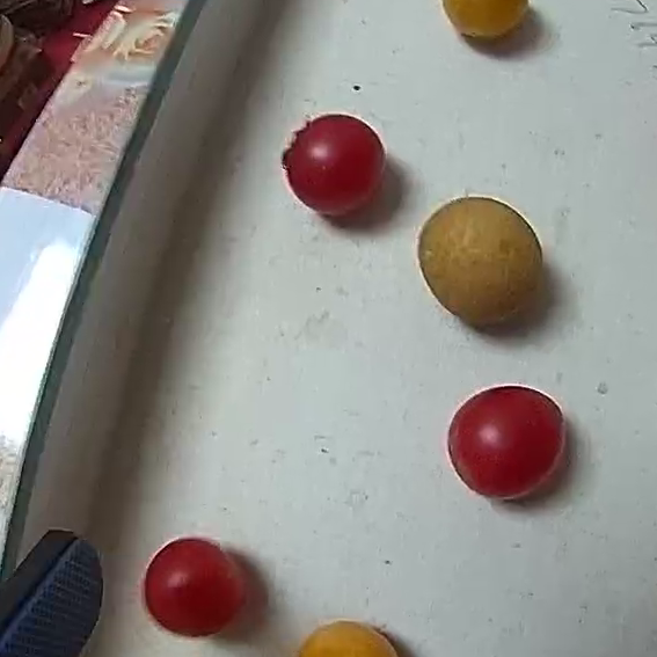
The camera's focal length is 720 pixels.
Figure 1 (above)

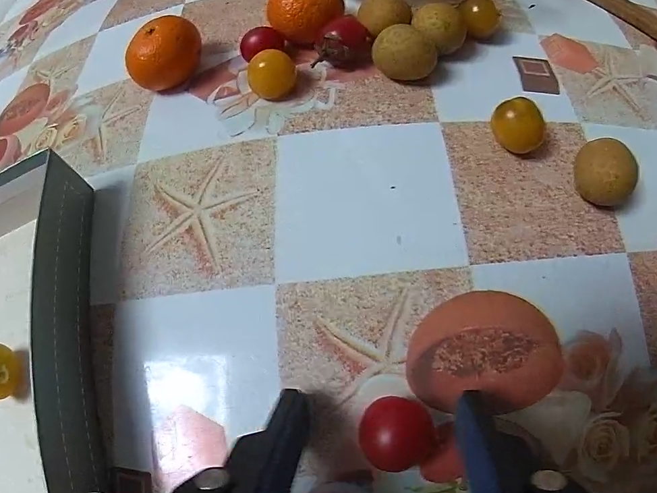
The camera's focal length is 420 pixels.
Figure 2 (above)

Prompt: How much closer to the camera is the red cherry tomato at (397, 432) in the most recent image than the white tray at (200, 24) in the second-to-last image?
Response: 0.052 metres

